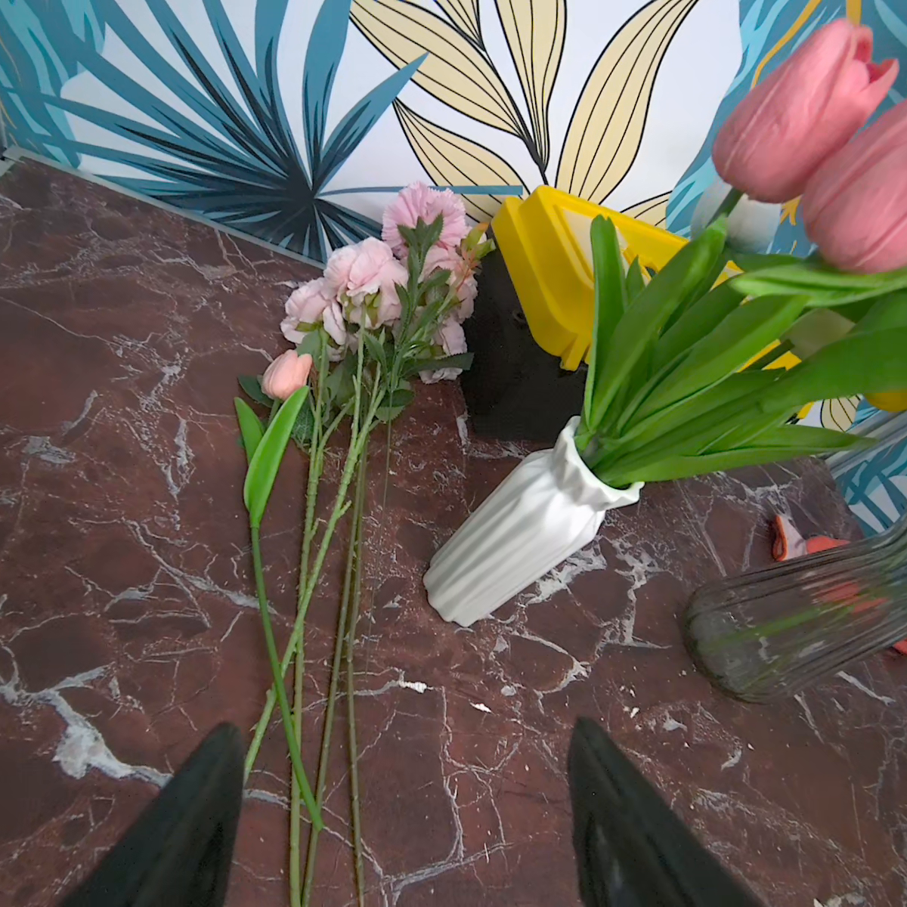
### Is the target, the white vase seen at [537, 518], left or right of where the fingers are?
right

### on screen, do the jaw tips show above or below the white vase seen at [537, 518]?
below

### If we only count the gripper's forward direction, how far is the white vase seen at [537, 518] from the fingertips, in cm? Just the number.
18.4

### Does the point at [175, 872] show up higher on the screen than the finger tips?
no

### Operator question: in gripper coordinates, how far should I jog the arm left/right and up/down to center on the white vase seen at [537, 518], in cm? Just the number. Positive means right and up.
(7.8, -7.7)

